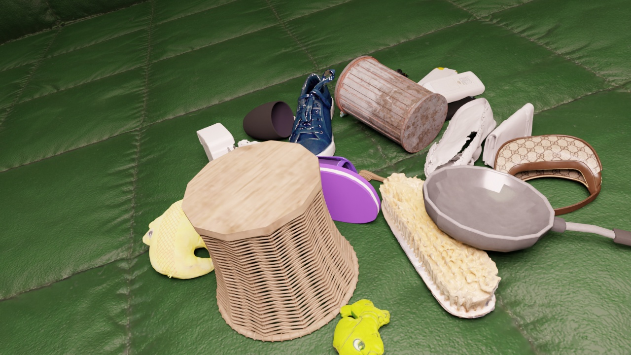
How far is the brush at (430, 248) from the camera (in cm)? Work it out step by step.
Edges: (384, 179), (492, 310)
Physical span across the view ≈ 25.2 cm
Span in pixels = √((492 − 384)² + (310 − 179)²) = 170 px
Focal length ≈ 450 px
Depth = focal length × physical span ÷ span in pixels = 450 × 25.2 ÷ 170 = 66.7 cm
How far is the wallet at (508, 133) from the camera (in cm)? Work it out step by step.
Edges: (482, 156), (533, 115)
Physical span across the view ≈ 11.7 cm
Span in pixels = √((533 − 482)² + (156 − 115)²) = 65 px
Depth = focal length × physical span ÷ span in pixels = 450 × 11.7 ÷ 65 = 81.0 cm
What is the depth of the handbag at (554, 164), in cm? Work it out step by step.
Edges: (493, 167), (602, 167)
Physical span across the view ≈ 17.5 cm
Span in pixels = 602 − 493 = 109 px
Depth = focal length × physical span ÷ span in pixels = 450 × 17.5 ÷ 109 = 72.2 cm
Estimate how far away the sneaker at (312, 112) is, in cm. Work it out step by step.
Edges: (313, 73), (314, 154)
Physical span across the view ≈ 17.5 cm
Span in pixels = √((314 − 313)² + (154 − 73)²) = 81 px
Depth = focal length × physical span ÷ span in pixels = 450 × 17.5 ÷ 81 = 97.2 cm
